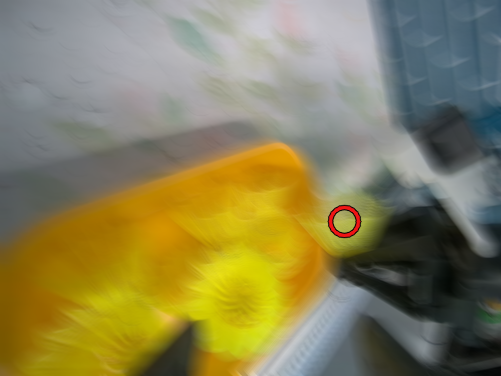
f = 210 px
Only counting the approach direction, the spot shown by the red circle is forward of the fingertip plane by 97 mm.
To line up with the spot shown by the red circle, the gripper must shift right.
